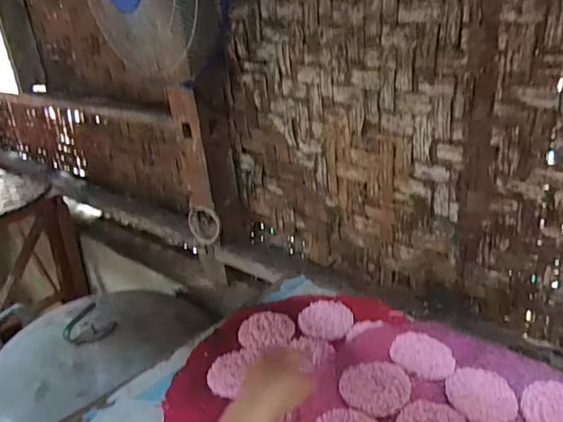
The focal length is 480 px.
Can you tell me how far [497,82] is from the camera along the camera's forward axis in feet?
2.215

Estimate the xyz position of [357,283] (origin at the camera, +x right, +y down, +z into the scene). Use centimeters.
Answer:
(15.8, 15.1, 100.3)

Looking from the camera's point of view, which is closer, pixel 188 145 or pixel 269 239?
pixel 188 145

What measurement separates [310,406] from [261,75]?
0.655 meters

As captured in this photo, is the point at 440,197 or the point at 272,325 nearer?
the point at 272,325

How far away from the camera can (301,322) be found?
2.326ft

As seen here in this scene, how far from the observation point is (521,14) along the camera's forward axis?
0.631 metres

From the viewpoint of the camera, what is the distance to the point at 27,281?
1555mm

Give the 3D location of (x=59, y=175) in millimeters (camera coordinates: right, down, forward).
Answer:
(-771, -124, 1723)

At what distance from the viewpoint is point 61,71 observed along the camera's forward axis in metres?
1.497

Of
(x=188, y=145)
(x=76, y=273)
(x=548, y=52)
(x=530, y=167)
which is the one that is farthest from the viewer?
(x=76, y=273)

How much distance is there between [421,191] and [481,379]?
1.146 feet

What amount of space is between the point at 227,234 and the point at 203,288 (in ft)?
0.477

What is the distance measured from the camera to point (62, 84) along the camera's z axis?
1.525 m

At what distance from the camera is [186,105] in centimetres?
103.2

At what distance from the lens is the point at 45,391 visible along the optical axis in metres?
0.861

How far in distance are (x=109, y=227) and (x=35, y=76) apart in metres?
0.551

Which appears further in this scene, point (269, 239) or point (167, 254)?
point (167, 254)

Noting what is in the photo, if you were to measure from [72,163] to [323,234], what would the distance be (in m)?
1.038

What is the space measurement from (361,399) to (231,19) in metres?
0.750

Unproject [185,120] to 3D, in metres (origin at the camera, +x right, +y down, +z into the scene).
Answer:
(-0.207, -0.195, 1.059)

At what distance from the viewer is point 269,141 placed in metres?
1.040

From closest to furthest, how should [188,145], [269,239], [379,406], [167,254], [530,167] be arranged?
[379,406] < [530,167] < [188,145] < [269,239] < [167,254]
